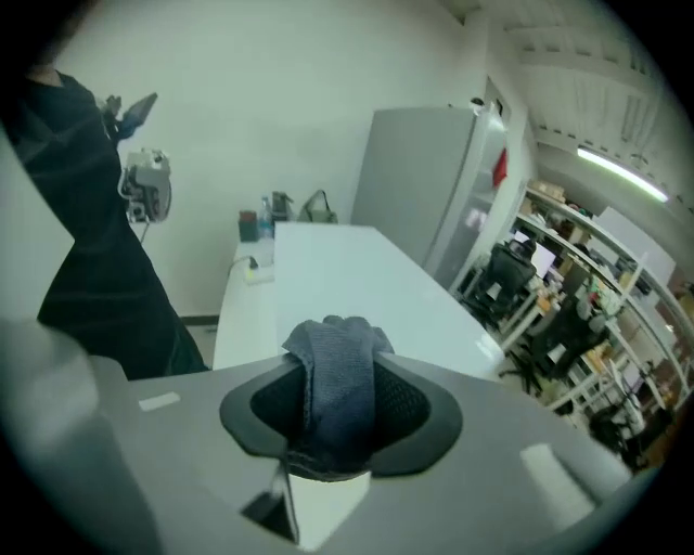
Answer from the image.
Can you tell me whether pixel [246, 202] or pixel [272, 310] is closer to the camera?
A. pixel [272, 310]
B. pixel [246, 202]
A.
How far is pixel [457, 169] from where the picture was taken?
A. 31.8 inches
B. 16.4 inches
B.
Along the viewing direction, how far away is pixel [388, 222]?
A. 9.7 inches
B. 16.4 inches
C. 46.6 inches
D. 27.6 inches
D.
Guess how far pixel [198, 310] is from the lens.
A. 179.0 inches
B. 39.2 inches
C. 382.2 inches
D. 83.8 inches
B.
